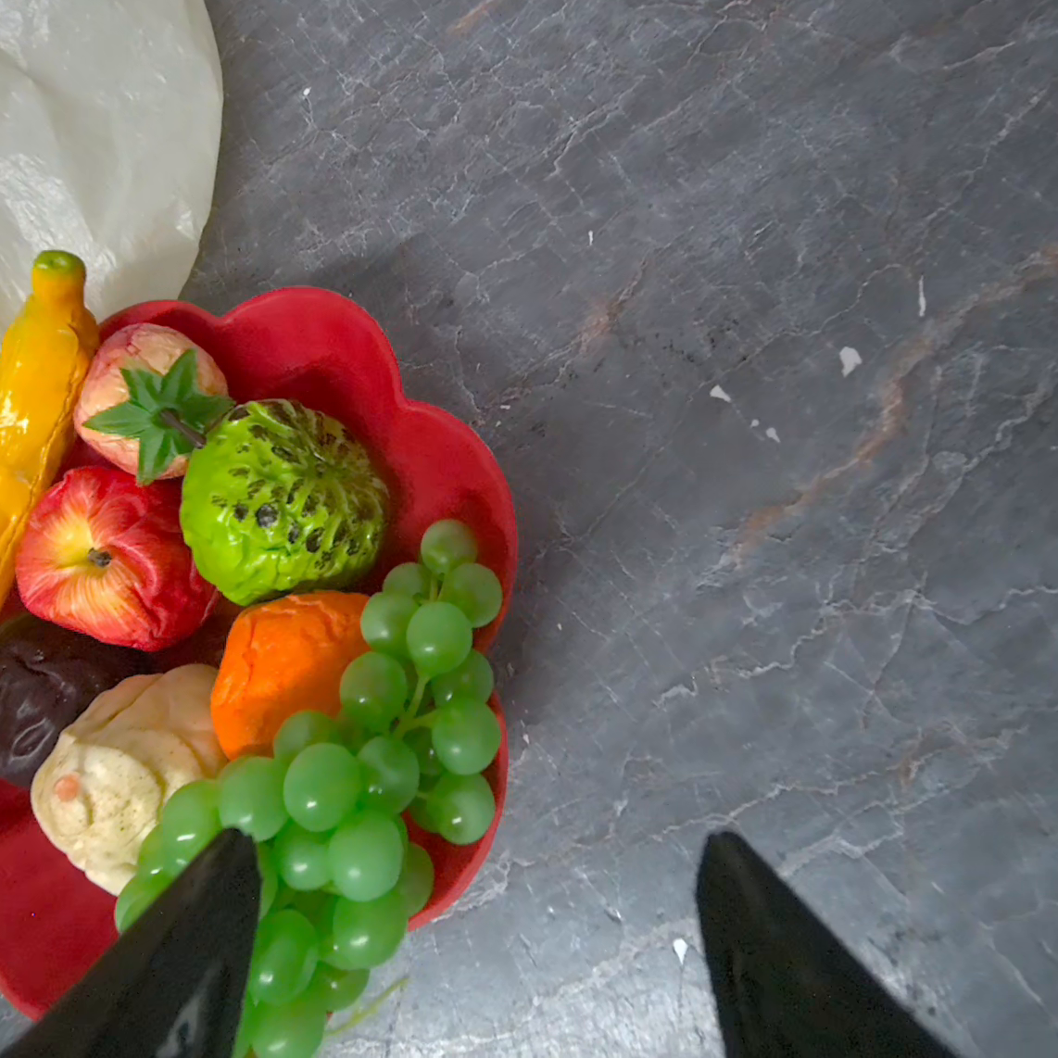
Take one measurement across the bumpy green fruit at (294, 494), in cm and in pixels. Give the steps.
Actual size ≈ 6.9 cm
Endpoints: (181, 516), (383, 478)
Apparent size = sqrt((383 - 181)^2 + (516 - 478)^2) = 206 px
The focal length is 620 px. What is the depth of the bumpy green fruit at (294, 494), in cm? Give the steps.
Depth = focal length * actual size / apparent size = 620 * 6.9 / 206 = 20.8 cm
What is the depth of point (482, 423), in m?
0.268
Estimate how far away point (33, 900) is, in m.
0.233
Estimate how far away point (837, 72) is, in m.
0.258
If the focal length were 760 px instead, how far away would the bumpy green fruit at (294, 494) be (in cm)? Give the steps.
Depth = focal length * actual size / apparent size = 760 * 6.9 / 206 = 25.5 cm
